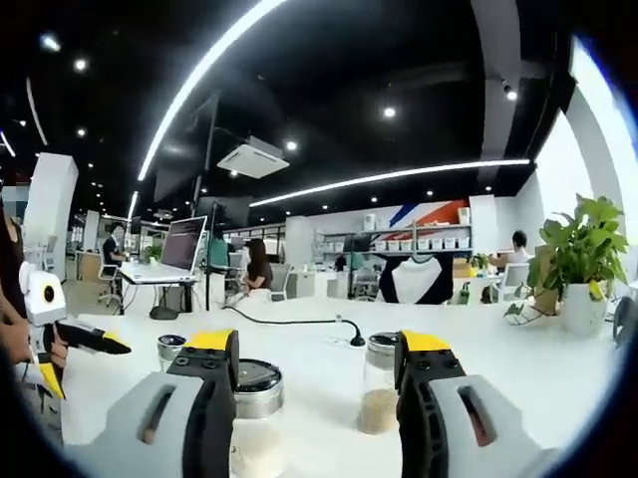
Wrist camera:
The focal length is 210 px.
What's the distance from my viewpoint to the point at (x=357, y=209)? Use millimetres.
Maybe 5699mm.
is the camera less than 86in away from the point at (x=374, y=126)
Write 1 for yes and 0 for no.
0
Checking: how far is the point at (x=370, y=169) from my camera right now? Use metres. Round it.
The camera is 4.11m from the point at (x=370, y=169).
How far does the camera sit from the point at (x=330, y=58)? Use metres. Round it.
It's roughly 1.64m from the lens.
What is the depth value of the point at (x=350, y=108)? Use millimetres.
Close to 2456mm.
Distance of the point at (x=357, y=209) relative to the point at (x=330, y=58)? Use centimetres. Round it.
Best guess: 432cm.
